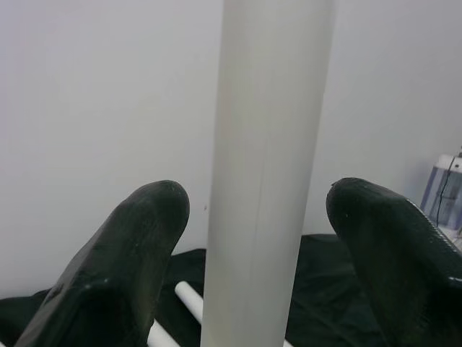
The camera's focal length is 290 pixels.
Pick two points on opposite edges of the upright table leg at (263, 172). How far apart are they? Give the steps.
Physical size ≈ 3.2 cm
Edge pixels: (213, 169), (311, 176)
Apparent size = √((311 - 213)² + (176 - 169)²) = 98 px
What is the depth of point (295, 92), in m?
0.08
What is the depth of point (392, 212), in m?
0.07
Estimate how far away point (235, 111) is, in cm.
8.5
